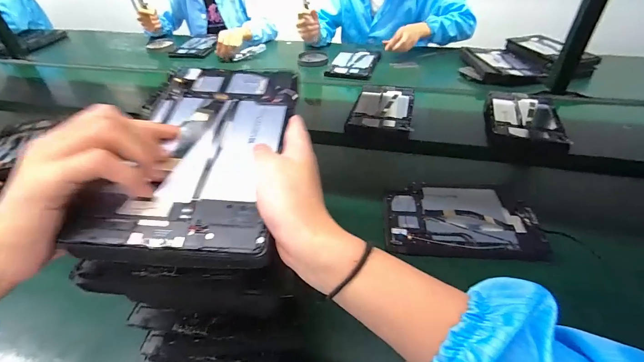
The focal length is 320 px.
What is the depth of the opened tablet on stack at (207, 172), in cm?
29.8
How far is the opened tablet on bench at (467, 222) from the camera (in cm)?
53.6
